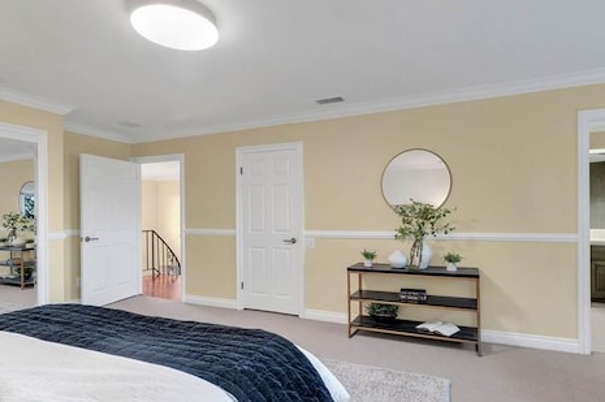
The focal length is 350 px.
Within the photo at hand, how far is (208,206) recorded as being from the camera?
4.93 meters

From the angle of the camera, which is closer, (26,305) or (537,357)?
(537,357)

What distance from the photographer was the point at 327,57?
2788 mm

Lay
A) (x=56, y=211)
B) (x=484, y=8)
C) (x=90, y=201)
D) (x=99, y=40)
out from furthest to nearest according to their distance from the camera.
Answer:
(x=90, y=201) > (x=56, y=211) > (x=99, y=40) > (x=484, y=8)

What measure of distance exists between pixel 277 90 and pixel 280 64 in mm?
604

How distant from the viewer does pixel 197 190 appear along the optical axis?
5.01 m

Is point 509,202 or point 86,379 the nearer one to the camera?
point 86,379

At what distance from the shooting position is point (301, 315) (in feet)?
13.8

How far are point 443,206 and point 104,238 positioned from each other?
431cm

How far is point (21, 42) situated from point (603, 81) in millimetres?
4564

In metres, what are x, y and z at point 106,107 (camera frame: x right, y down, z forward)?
(-2.18, -1.03, 4.08)

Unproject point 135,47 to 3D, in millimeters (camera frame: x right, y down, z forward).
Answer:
(-1195, -1103, 2651)

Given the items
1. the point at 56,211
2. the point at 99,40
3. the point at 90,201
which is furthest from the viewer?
the point at 90,201

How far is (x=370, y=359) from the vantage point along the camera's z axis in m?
2.95

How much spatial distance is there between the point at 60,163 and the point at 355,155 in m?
3.24

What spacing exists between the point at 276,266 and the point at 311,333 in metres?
1.06

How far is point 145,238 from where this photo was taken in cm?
889

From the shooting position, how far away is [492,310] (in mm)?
3301

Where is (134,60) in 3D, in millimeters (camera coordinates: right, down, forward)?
(-1307, -1095, 2874)

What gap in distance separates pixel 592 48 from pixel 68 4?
3516 mm

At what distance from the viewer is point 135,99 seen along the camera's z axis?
3795 millimetres

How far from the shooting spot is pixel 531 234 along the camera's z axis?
10.5 ft

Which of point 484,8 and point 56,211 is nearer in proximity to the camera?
point 484,8
